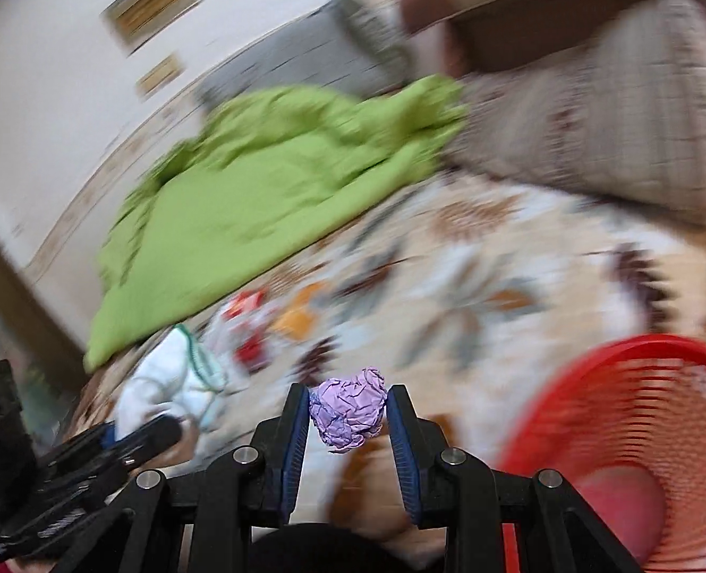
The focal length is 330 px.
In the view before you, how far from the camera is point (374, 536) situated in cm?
19.8

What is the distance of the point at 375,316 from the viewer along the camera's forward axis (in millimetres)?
393

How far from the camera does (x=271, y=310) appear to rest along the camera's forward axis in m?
0.51

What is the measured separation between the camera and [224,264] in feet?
2.39

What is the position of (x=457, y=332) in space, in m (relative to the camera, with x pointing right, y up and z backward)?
(0.101, -0.044, -0.302)

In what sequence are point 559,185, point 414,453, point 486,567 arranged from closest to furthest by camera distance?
point 486,567 < point 414,453 < point 559,185

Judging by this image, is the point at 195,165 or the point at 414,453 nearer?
the point at 414,453

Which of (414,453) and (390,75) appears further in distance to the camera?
(390,75)

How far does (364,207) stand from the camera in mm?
680

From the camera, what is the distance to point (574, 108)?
1.122ft

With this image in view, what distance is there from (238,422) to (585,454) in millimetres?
361

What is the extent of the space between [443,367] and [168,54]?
124.1 cm

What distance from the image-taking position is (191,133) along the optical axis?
0.93m

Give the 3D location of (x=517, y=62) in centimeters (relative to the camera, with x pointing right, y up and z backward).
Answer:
(39.2, 54.4, -57.2)

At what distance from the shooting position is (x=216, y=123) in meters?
0.84

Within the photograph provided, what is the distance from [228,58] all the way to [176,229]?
0.61 metres

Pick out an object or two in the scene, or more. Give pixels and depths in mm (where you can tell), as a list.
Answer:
- basket (670, 473)
- purple paper ball (349, 415): 111 mm
- bedspread (484, 303): 312 mm

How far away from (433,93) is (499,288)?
478 mm
